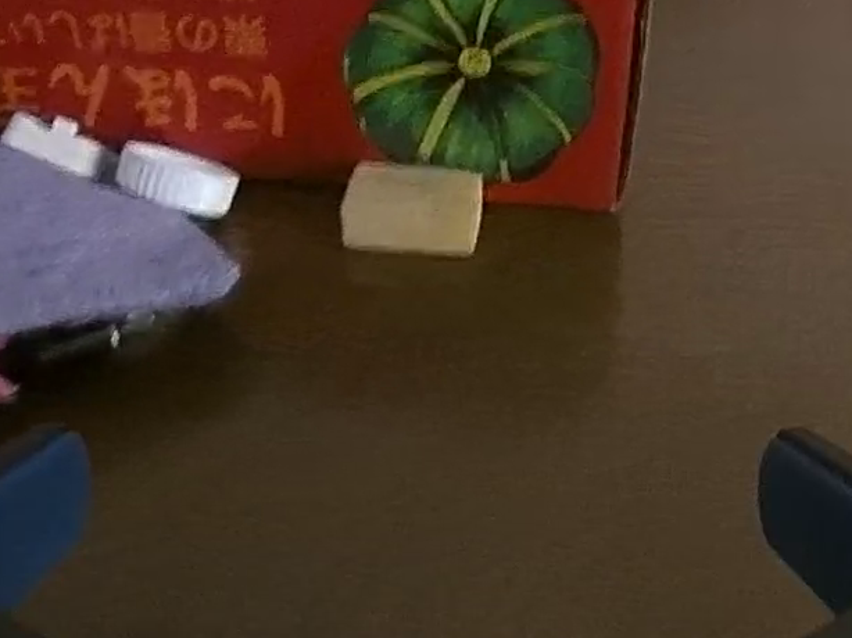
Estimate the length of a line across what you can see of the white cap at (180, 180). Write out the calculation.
Actual size ≈ 3.0 cm
Endpoints: (118, 160), (232, 198)
Size in the image = √((232 - 118)² + (198 - 160)²) = 120 px
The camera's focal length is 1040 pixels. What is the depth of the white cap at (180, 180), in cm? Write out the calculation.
Depth = focal length × actual size / size in the image = 1040 × 3.0 / 120 = 26.0 cm
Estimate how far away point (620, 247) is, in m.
0.252
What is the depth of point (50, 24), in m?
0.253
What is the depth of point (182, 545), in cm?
17.9
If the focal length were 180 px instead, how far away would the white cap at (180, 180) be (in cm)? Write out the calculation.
Depth = focal length × actual size / size in the image = 180 × 3.0 / 120 = 4.5 cm
